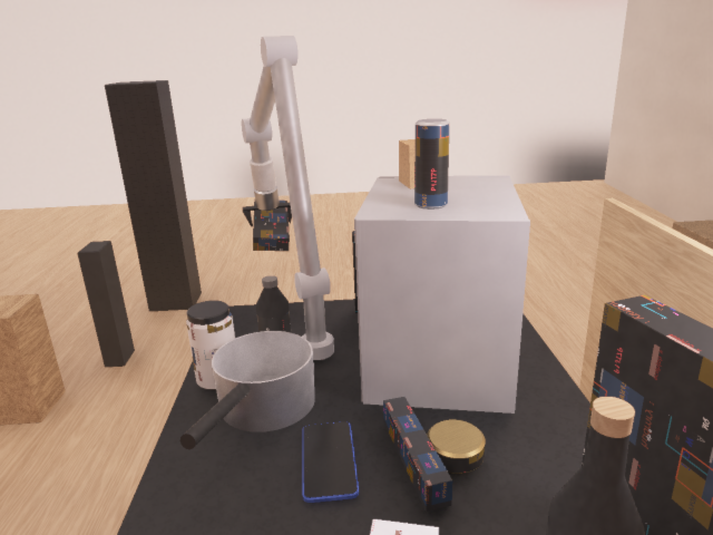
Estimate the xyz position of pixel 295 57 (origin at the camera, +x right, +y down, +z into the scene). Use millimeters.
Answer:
(-110, -380, 994)

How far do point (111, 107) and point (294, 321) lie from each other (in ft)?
6.32

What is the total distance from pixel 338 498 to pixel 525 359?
0.49 m

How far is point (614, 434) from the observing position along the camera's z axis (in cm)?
42.3

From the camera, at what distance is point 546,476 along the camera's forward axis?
77.5cm

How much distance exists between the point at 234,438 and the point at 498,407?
17.09 inches

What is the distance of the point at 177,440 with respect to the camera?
0.88 metres

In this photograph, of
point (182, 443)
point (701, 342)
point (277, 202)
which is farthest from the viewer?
point (277, 202)

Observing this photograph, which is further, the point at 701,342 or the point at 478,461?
the point at 478,461

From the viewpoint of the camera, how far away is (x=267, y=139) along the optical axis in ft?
3.95

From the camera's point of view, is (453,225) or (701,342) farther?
(453,225)

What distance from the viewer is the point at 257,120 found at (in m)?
1.15

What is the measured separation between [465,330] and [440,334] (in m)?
0.04

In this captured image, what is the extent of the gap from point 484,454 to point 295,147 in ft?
2.00

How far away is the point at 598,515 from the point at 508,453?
390 millimetres

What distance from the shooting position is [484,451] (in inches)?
31.39

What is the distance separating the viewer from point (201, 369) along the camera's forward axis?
989 millimetres

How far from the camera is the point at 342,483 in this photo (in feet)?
2.52

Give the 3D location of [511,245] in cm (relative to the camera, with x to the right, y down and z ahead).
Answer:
(22.8, -3.2, 80.5)

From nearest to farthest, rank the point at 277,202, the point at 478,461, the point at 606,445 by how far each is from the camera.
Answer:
1. the point at 606,445
2. the point at 478,461
3. the point at 277,202

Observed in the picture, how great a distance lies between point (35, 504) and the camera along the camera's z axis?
5.697 ft

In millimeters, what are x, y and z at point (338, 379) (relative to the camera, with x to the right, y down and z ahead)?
(-34, 209, 1023)

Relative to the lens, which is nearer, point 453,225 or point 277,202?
point 453,225
